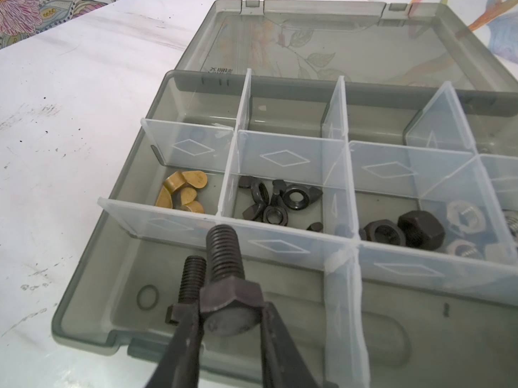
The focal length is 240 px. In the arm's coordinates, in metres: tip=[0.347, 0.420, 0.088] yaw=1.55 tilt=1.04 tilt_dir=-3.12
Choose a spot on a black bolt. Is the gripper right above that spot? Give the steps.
Black bolt: at (223, 255)
Spot straight below the gripper: (225, 315)
Error right in the image ≈ -0.001 m
Error up in the image ≈ 0.021 m
Image right, in the arm's axes = (cos(yaw), sin(yaw)) = (cos(1.55), sin(1.55)) = (0.021, 1.000)
Image up, in the arm's axes = (-sin(yaw), cos(yaw)) = (-1.000, 0.021)
Move = error right * image right + error up * image up = -0.001 * (0.021, 1.000) + 0.021 * (-1.000, 0.021) = (-0.021, -0.001) m
New position = tip + move = (0.347, 0.420) + (-0.021, -0.001) = (0.326, 0.419) m
Distance to move = sqrt((-0.021)^2 + (-0.001)^2) = 0.021 m
Lined up (within 0.02 m)? 0.021 >= 0.02, so no
